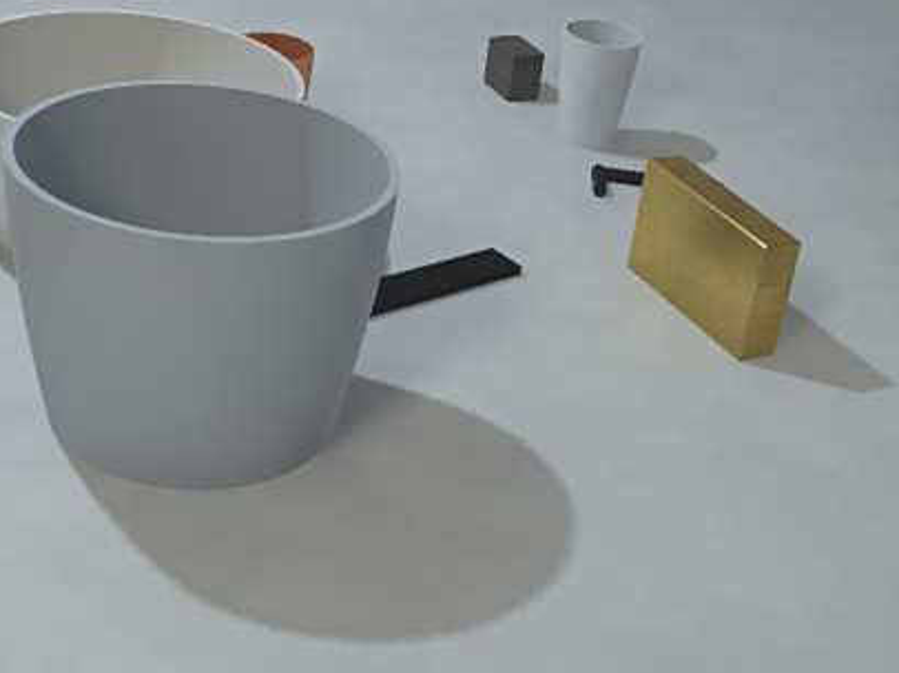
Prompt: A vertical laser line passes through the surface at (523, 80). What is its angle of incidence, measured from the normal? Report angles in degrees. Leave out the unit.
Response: 90

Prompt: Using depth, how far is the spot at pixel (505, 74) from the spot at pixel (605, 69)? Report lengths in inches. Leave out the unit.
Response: 4.2

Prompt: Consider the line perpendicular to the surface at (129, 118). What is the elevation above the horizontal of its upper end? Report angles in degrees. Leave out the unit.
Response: 3

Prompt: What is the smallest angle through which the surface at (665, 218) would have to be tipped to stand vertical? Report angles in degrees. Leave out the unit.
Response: 0

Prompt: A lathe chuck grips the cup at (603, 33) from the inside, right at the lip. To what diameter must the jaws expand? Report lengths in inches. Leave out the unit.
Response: 1.9

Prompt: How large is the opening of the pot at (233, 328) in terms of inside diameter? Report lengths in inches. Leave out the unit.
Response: 6.1

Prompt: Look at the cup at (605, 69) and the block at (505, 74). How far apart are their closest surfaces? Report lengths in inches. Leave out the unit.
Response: 1.8

